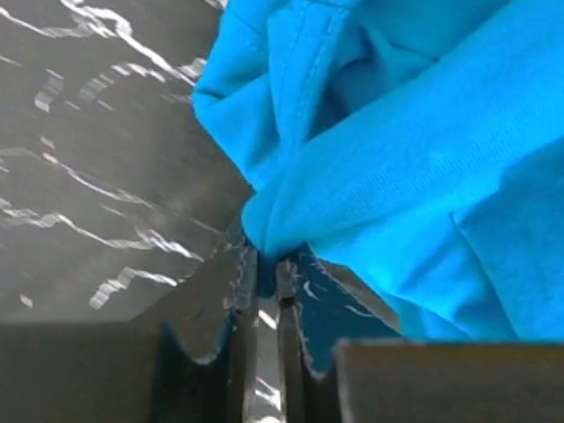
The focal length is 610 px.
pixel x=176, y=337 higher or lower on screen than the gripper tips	lower
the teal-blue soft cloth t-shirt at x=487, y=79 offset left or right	4.6 centimeters to the right
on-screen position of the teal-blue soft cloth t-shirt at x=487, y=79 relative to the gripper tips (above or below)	above
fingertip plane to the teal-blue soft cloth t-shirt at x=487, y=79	1.3 centimeters
